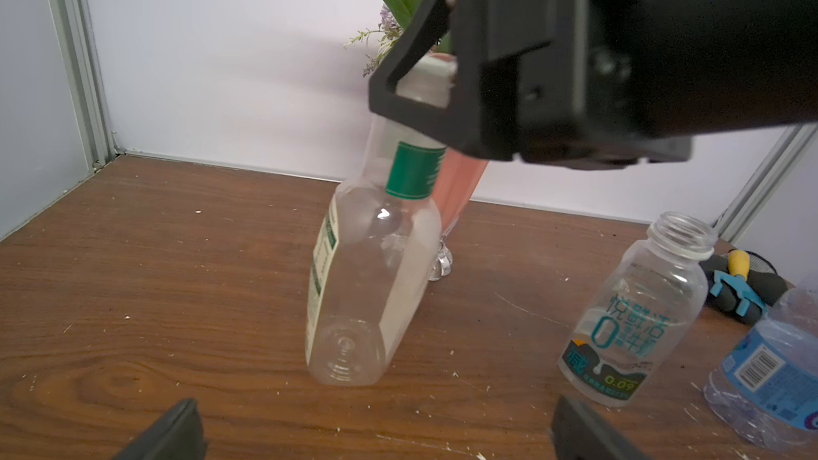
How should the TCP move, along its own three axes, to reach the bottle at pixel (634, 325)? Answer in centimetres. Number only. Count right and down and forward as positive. 20.8, 11.5, 14.7
